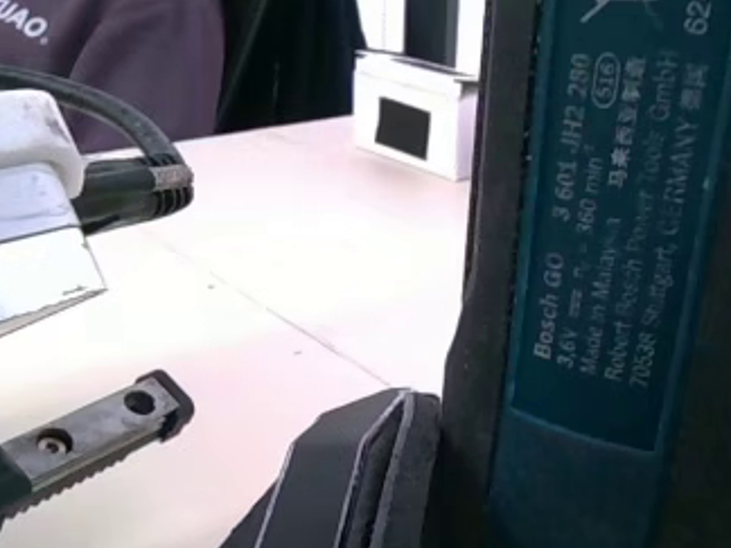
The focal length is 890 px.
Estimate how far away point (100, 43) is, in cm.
82.7
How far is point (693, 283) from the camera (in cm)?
6.2
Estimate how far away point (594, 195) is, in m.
0.06
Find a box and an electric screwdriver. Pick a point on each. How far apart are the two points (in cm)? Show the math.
Box: pixel (416, 109), depth ≈ 63.7 cm
Electric screwdriver: pixel (725, 16), depth ≈ 5.7 cm
Difference across the image ≈ 17.9 cm
Depth difference = 63.7 − 5.7 = 58.0 cm
Straight-line distance = √(difference across the image² + depth difference²) = √(17.9² + 58.0²) = 60.7 cm
